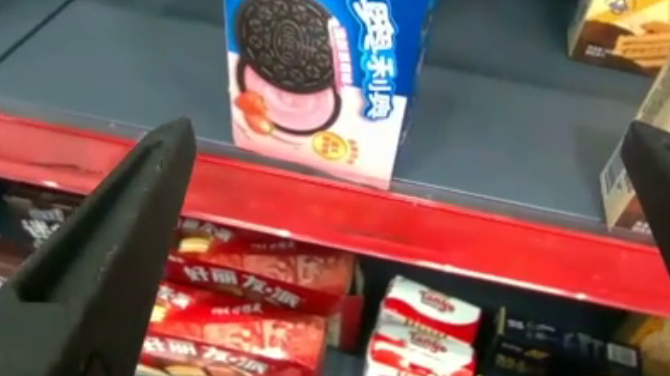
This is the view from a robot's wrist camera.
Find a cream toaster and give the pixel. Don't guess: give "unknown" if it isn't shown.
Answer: unknown
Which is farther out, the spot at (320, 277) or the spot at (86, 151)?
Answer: the spot at (320, 277)
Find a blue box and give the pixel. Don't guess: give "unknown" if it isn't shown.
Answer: (334, 33)
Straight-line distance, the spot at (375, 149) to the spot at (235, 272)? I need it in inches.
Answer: roughly 15.8in
